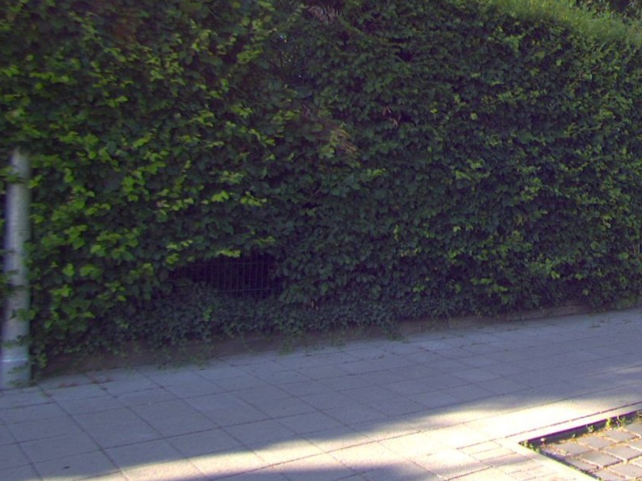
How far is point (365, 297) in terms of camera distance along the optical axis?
662 centimetres

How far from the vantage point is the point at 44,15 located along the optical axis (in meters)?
5.03

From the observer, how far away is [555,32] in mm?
6938

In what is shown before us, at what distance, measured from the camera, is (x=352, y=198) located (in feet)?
20.7

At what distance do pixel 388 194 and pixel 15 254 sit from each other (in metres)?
2.71

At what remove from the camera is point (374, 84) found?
6154 mm

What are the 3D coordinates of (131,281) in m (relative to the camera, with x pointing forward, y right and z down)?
(5.58, -1.23, 0.26)

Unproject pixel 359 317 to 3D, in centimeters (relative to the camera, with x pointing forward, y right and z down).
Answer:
(648, 33, 62)

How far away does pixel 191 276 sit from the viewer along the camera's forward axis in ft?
21.4

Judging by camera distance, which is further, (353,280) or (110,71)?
(353,280)

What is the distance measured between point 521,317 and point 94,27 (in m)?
4.54

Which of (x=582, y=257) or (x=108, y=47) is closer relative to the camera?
(x=108, y=47)

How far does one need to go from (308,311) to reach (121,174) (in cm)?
183

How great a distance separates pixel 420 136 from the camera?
643 cm

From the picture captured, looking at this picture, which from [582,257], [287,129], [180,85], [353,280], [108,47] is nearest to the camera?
[108,47]

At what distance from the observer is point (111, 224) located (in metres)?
5.43

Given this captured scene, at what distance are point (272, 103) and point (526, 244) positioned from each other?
9.19 feet

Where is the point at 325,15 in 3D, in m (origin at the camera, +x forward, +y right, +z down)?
(5.99, 0.04, -1.67)

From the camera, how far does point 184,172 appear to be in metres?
5.55

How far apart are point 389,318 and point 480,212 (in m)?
1.24

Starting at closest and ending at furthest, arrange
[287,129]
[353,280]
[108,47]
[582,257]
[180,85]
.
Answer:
[108,47], [180,85], [287,129], [353,280], [582,257]

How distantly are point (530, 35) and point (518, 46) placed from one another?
23 centimetres

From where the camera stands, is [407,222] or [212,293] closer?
[212,293]
